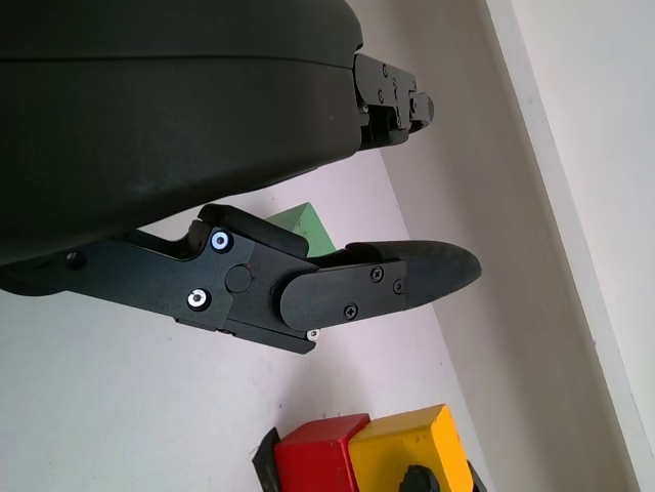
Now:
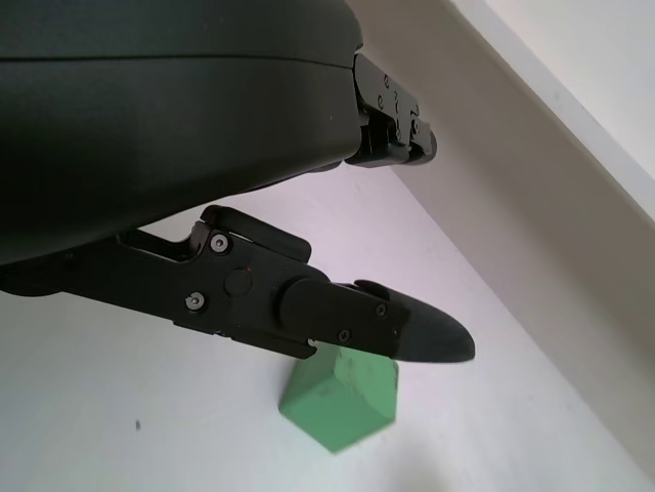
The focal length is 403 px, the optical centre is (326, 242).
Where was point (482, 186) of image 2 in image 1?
[442, 157]
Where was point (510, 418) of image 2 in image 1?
[398, 349]
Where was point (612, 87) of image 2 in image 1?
[577, 111]
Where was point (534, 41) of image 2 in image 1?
[536, 43]
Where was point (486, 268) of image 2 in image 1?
[418, 230]
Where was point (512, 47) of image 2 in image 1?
[517, 40]
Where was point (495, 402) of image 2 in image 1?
[392, 333]
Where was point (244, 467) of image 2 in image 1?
hidden
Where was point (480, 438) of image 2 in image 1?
[374, 352]
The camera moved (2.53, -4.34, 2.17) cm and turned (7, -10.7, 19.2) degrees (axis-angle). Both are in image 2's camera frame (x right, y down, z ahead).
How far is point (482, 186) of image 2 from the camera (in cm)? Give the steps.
Match in image 1: (442, 157)
Lens distortion: small
Without the rotation = (442, 157) rotated by (-7, 10.7, -19.2) degrees = (495, 155)
Shift in y = 155 - 186 = -31 px
Pixels from centre = 155 - 242 = -87 px
Depth = (focal length × move down - pixels from centre × move ahead) / shift = (403 × (-4.34) - (-87) × 2.17) / (-31) = (-1749.02 - (-188.79)) / (-31) = -1560.23 / (-31) = 50.3 cm
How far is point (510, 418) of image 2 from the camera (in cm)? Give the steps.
Match in image 1: (398, 349)
Lens distortion: small
Without the rotation = (398, 349) rotated by (-7, 10.7, -19.2) degrees = (527, 365)
Shift in y = 365 - 418 = -53 px
Pixels from centre = 365 - 242 = 123 px
Depth = (focal length × move down - pixels from centre × move ahead) / shift = (403 × (-4.34) - 123 × 2.17) / (-53) = (-1749.02 - 266.91) / (-53) = -2015.93 / (-53) = 38.0 cm
